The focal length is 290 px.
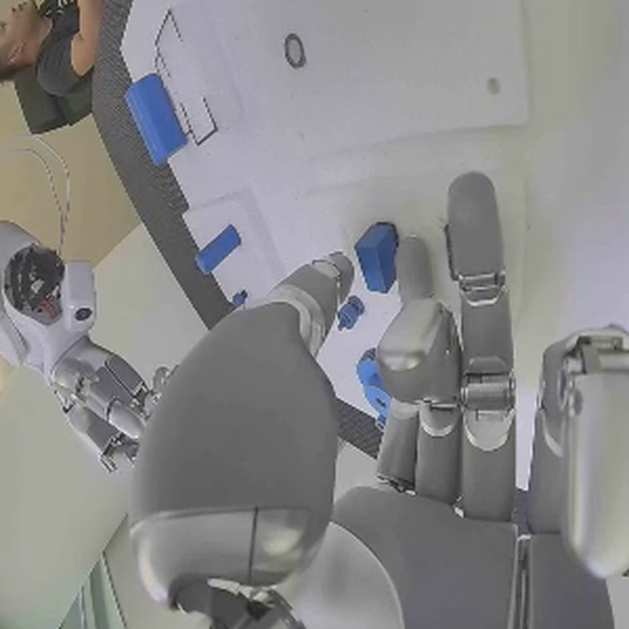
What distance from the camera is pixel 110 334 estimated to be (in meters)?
1.09

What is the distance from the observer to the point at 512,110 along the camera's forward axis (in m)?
0.06

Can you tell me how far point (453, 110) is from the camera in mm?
76

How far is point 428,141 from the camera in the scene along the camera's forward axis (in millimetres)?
92

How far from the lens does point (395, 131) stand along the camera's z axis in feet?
0.31

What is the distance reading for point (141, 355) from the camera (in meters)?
1.17

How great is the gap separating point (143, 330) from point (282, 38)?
132.2 centimetres

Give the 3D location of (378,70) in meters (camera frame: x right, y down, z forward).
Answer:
(0.020, -0.070, 0.086)

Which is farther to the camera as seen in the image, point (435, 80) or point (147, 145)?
point (147, 145)

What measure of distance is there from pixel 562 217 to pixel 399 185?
6.4cm

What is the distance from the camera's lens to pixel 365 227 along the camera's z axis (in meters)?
0.13

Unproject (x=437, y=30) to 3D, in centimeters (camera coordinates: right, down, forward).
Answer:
(3.4, -7.0, 6.5)

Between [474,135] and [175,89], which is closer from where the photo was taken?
[474,135]

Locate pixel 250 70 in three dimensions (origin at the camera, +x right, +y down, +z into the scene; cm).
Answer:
(-3.8, -10.3, 13.1)

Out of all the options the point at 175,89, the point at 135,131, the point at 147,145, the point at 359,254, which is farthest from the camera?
the point at 135,131

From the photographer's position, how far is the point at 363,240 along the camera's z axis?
0.12 meters

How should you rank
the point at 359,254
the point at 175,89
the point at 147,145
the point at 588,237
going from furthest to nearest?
1. the point at 147,145
2. the point at 175,89
3. the point at 359,254
4. the point at 588,237

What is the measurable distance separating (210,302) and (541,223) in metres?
0.44

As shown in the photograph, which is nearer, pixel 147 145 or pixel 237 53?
pixel 237 53

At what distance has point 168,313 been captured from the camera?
4.108ft

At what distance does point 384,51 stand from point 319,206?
0.08 metres

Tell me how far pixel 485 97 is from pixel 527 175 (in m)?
0.03

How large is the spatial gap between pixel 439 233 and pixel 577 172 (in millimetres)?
57
